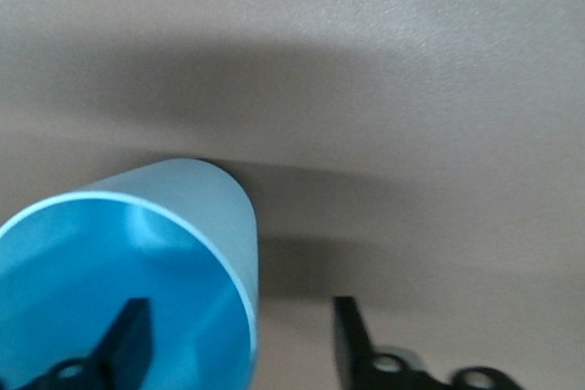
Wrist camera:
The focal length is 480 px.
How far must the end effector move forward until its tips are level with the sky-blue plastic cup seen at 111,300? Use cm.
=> Roughly 1.8 cm
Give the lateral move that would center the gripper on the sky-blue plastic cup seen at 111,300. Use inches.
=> Left 2.0 in
